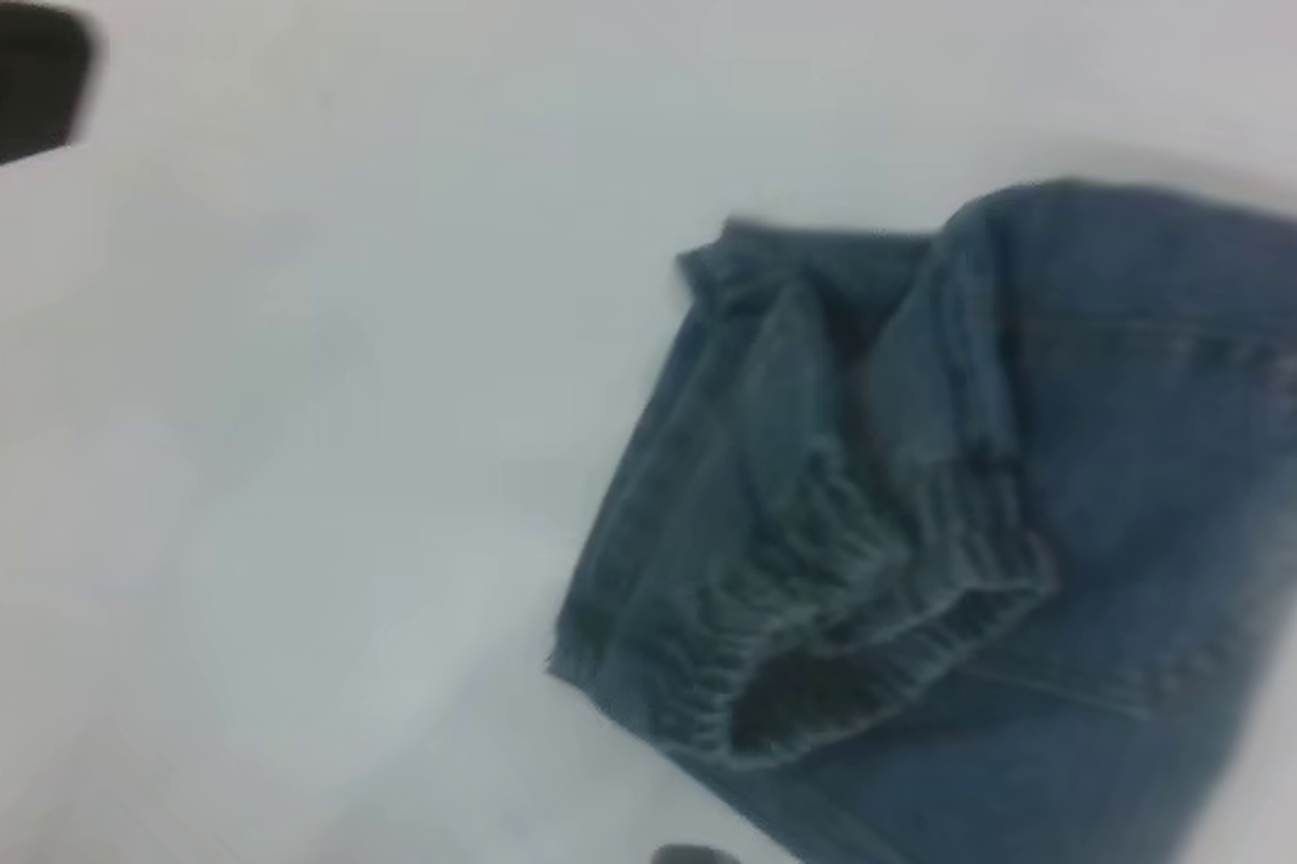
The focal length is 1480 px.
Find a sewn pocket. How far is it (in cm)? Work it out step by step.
Pixel: (1178, 441)
Edge pixels: (1129, 712), (1182, 326)
Size in the image = √((1182 - 1129)² + (712 - 326)²) = 390 px
Physical size ≈ 11.8 cm
Depth = focal length × physical size / size in the image = 1480 × 11.8 / 390 = 44.8 cm
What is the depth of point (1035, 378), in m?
0.474
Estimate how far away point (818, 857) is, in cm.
51.0
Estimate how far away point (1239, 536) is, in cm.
43.7
